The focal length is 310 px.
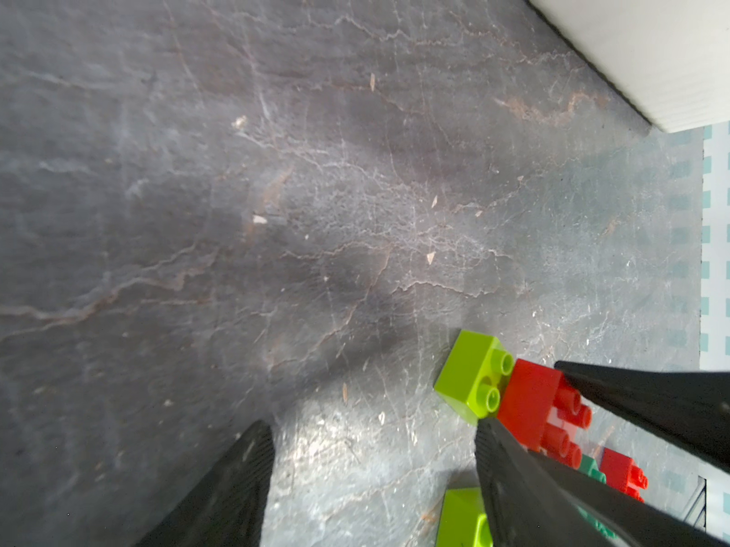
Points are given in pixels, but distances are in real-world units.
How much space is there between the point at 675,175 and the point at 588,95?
28.9 centimetres

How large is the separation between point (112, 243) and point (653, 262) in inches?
18.71

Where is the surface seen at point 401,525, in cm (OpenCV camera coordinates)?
(1.6, 10.0, 13.2)

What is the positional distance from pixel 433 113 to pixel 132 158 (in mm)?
117

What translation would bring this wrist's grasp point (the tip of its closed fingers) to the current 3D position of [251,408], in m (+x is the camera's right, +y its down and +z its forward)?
(-0.037, -0.009, 0.000)

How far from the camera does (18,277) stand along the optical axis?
0.224 feet

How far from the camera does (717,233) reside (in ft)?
1.719

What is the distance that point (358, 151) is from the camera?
117 mm

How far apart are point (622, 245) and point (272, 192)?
330 mm

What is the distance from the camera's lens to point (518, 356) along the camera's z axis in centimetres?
18.3

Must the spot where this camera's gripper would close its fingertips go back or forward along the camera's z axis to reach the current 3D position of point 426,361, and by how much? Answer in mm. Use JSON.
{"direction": "forward", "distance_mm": 43}

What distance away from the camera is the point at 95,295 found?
0.076 metres

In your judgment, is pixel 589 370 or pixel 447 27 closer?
pixel 589 370

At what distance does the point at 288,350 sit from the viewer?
0.338 feet

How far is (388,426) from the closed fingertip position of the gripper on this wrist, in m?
0.034

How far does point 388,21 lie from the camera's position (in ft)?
0.408

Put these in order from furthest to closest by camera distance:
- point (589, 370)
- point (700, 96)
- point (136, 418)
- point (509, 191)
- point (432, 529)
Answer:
point (700, 96)
point (509, 191)
point (432, 529)
point (589, 370)
point (136, 418)

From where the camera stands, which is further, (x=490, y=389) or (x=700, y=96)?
(x=700, y=96)

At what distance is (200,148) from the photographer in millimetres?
87

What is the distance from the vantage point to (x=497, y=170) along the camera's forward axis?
0.169 m

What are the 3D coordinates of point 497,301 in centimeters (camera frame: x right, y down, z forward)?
(7.4, 1.5, 17.0)

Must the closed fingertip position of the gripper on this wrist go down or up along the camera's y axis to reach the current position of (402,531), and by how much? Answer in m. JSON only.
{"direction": "down", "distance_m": 0.055}

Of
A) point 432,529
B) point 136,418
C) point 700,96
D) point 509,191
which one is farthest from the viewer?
point 700,96

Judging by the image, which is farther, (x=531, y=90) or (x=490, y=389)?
(x=531, y=90)

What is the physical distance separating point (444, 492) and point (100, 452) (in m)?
0.137

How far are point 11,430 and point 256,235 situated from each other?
67 mm

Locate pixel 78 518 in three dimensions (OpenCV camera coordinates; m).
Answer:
(-0.068, 0.055, 0.075)
